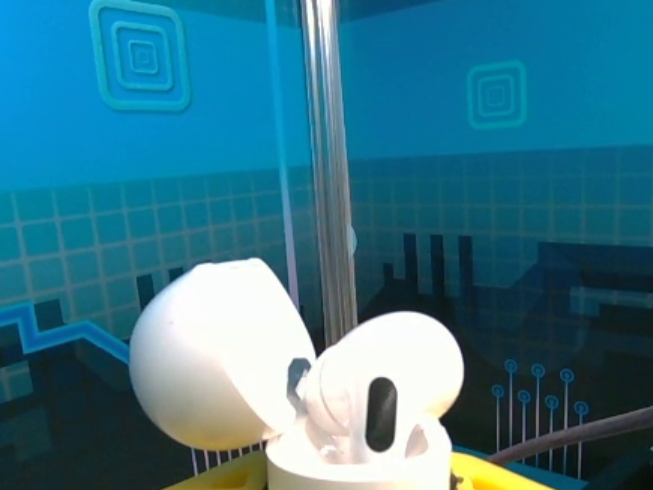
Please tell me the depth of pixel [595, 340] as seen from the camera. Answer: 67.4 cm
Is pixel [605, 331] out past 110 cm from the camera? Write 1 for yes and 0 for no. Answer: 0
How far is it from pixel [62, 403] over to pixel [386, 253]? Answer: 46.3 cm
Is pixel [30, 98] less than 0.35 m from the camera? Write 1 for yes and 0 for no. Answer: 0
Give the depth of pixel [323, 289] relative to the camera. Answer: 89.8 cm
